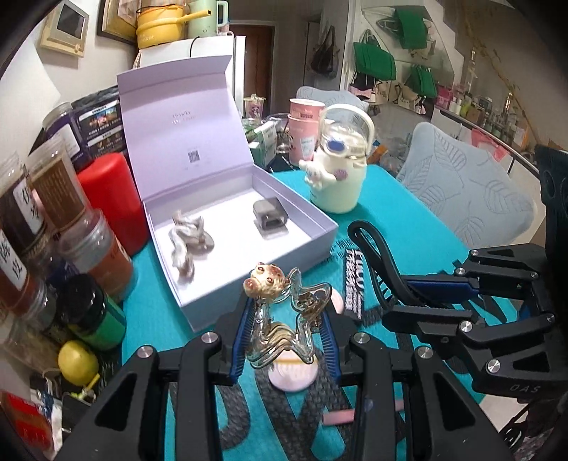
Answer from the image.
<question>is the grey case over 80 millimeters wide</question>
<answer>no</answer>
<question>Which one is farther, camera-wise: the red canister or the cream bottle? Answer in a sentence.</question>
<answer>It's the cream bottle.</answer>
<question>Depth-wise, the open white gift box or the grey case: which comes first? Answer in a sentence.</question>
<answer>The open white gift box is the nearer one.</answer>
